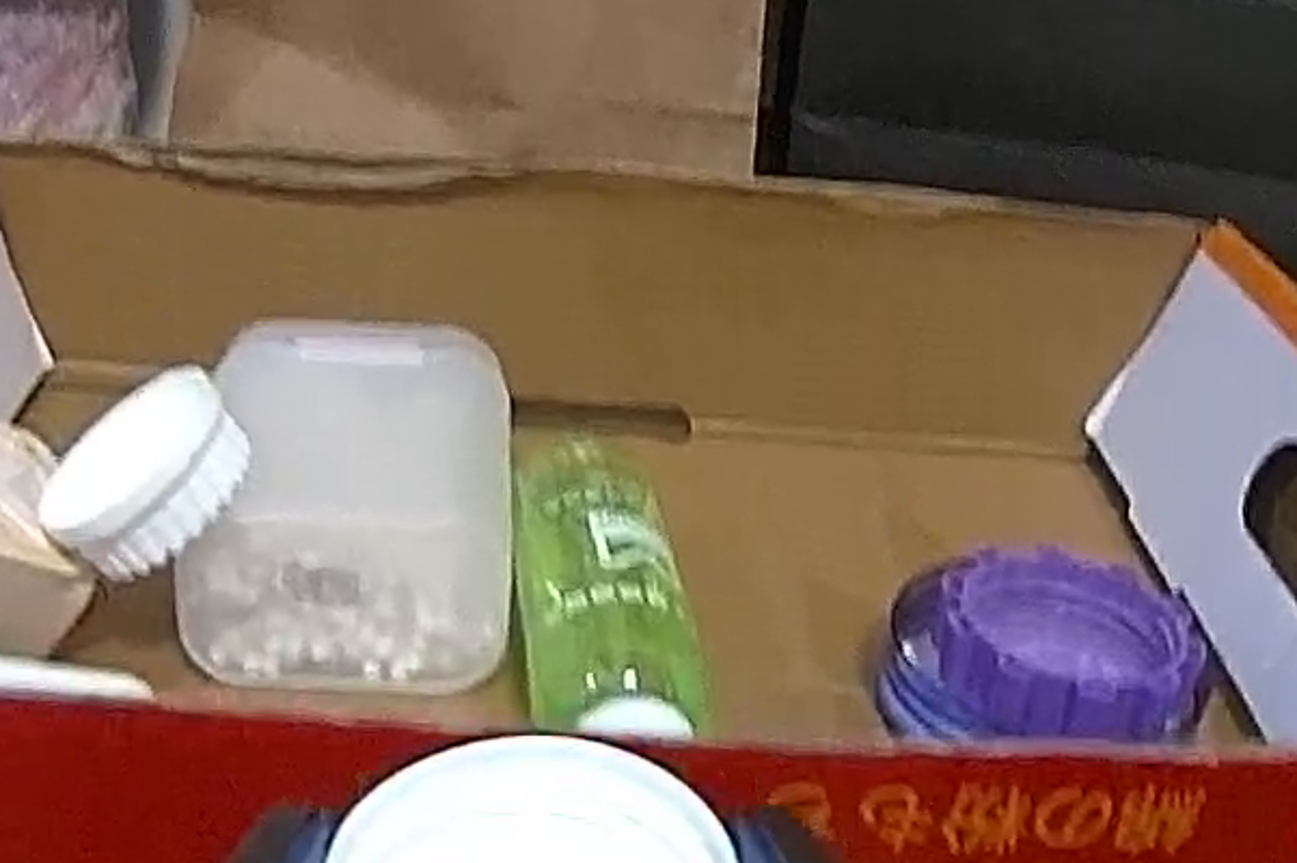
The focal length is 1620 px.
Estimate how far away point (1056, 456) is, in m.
0.43
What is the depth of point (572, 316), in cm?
41.4
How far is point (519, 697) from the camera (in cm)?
30.7
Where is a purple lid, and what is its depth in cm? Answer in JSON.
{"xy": [1000, 641], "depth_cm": 30.1}
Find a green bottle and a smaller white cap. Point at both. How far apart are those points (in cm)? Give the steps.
Green bottle: at (616, 661), depth: about 28.0 cm
Smaller white cap: at (160, 464), depth: about 28.3 cm
Offset in the image plane: about 8.8 cm
Depth offset = 28.3 - 28.0 = 0.3 cm
Total distance = sqrt(offset in the image plane^2 + depth offset^2) = sqrt(8.8^2 + 0.3^2) = 8.8 cm
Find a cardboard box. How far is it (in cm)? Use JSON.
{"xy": [855, 387], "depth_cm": 42.1}
